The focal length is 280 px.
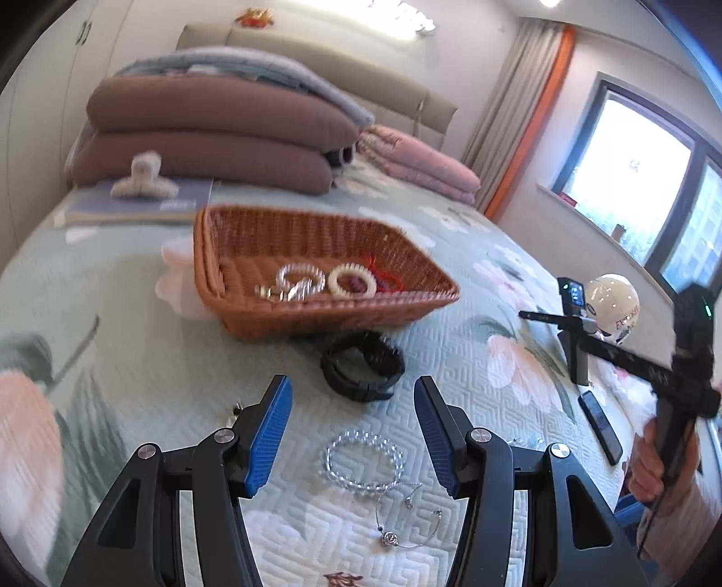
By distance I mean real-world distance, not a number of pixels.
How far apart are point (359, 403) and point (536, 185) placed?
2192 mm

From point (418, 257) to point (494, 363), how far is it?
0.605 ft

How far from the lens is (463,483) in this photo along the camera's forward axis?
0.062 metres

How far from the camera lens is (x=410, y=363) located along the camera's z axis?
29.7 cm

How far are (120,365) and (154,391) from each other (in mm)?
43

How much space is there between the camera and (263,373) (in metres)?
0.222

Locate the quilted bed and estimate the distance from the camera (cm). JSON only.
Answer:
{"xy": [451, 361], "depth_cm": 32.4}

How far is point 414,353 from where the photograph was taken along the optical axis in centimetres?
31.2

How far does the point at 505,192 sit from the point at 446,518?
2.215 meters

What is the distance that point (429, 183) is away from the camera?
1.279 m

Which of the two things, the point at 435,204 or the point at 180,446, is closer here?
the point at 180,446

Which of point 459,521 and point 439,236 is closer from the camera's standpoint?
point 459,521

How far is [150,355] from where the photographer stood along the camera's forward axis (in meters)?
0.187

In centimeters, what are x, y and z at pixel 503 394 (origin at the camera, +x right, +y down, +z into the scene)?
(18.9, 11.0, 30.9)

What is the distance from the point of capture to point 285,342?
0.256 m

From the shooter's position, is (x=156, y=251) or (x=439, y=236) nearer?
(x=156, y=251)

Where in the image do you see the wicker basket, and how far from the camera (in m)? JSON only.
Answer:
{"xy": [253, 316], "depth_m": 0.183}

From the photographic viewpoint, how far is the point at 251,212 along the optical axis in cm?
30.9

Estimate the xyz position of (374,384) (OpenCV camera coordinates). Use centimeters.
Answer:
(1.6, 6.2, 22.5)
